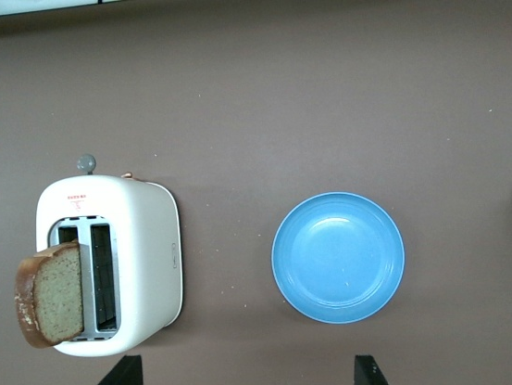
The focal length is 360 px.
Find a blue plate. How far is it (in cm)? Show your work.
Location: (339, 256)
Opposite edges: (271, 258), (405, 258)
Size in pixels = 405 − 271 = 134 px
Actual size ≈ 20.0 cm
Distance = focal length × actual size ÷ size in pixels = 360 × 20.0 ÷ 134 = 53.7 cm
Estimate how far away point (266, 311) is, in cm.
57.5
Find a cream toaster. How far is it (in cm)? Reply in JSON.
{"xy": [144, 251], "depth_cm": 44.9}
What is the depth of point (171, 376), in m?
0.590
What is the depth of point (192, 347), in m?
0.586
